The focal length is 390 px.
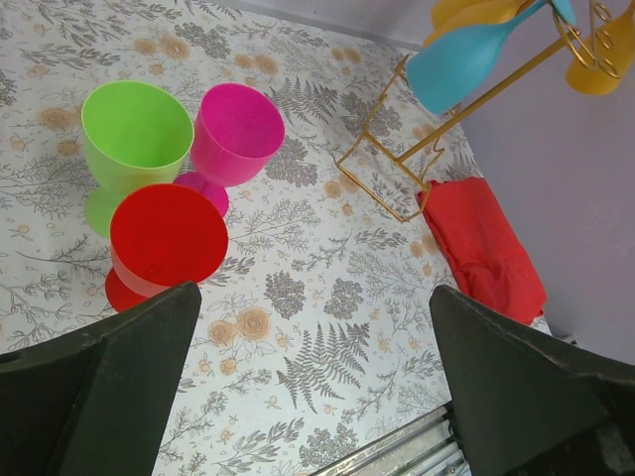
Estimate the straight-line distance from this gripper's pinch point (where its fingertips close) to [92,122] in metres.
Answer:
0.270

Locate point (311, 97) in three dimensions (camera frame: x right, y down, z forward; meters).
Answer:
(-0.015, -0.250, 0.659)

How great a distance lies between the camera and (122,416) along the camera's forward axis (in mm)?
93

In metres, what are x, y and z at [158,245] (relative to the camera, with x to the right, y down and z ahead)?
(-0.124, 0.002, 0.296)

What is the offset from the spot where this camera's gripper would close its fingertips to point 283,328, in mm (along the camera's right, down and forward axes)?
(-42, 88, 332)

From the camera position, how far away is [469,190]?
2.437ft

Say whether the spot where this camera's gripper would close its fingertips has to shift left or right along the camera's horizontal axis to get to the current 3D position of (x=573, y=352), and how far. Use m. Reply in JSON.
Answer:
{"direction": "right", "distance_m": 0.060}

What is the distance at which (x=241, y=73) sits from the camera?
0.600m

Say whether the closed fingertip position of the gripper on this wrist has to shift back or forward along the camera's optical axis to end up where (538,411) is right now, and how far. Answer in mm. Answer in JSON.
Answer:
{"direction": "back", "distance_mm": 72}

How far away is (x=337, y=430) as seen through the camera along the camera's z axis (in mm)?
468

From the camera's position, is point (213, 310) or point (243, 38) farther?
point (243, 38)

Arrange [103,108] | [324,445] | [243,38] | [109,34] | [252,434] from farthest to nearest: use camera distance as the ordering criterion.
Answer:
[243,38], [109,34], [324,445], [252,434], [103,108]

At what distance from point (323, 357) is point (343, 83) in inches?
19.66

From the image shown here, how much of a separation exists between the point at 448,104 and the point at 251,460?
476 millimetres

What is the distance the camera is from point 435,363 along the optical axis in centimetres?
58.2

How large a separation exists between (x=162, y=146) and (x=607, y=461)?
38.4 cm

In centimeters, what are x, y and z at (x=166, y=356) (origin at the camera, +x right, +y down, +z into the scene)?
(-4.8, 3.5, 11.9)

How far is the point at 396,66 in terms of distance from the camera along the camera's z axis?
832 mm

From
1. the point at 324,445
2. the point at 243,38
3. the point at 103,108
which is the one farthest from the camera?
the point at 243,38

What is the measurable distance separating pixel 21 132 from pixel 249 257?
28.3 cm

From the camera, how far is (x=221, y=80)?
575 millimetres

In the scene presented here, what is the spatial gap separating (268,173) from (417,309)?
1.018 feet

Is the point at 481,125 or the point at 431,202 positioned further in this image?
the point at 481,125

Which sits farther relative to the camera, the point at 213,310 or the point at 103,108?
the point at 213,310

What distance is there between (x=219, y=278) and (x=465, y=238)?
44.7cm

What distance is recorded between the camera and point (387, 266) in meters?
0.606

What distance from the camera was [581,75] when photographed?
42.2cm
